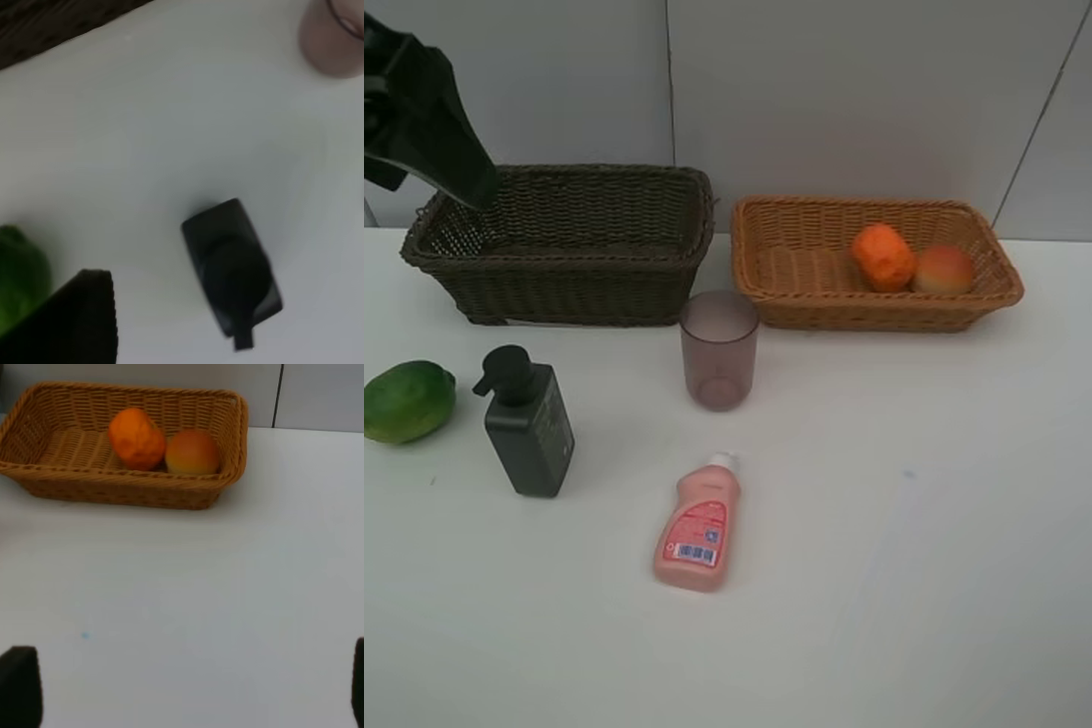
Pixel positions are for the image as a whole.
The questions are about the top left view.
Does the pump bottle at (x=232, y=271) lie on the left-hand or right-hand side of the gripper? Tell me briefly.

From the hand's current position, the pump bottle at (x=232, y=271) is to the left.

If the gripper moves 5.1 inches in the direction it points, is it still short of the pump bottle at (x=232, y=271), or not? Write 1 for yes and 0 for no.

0

